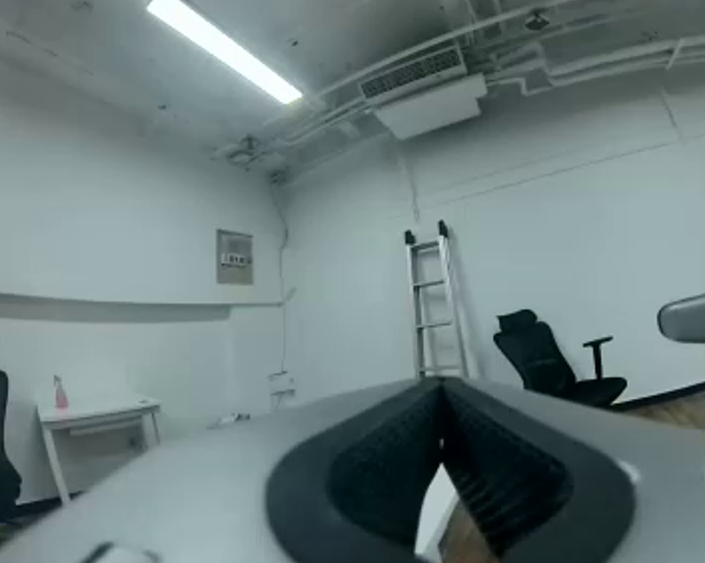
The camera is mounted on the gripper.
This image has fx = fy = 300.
The surface at (514, 192) has a depth from the camera of 2.07 m.
The estimated distance from the surface at (514, 192) to the surface at (490, 182) is 0.22 m.
From the surface at (266, 220) to the surface at (622, 70) it is 3.57 m.
The estimated depth of the surface at (618, 164) from the camera is 1.58 m.
Of the surface at (622, 70) and the surface at (402, 136), the camera is closer to the surface at (622, 70).
The surface at (490, 182) lies at roughly 2.18 m from the camera.
distance from the surface at (402, 136) to the surface at (486, 98) is roughly 0.86 m
